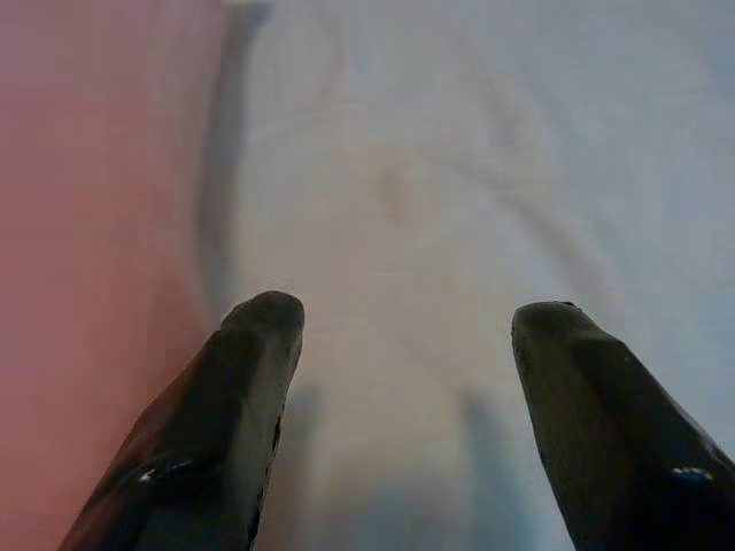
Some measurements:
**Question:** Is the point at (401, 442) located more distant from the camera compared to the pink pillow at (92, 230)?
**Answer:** no

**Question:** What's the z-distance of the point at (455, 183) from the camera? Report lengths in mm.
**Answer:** 223mm

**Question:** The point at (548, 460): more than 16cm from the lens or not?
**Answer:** no

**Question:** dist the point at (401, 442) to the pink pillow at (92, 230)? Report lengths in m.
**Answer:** 0.152m

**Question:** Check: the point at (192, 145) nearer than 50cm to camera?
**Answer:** yes

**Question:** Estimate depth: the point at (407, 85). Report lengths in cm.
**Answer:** 26.7cm

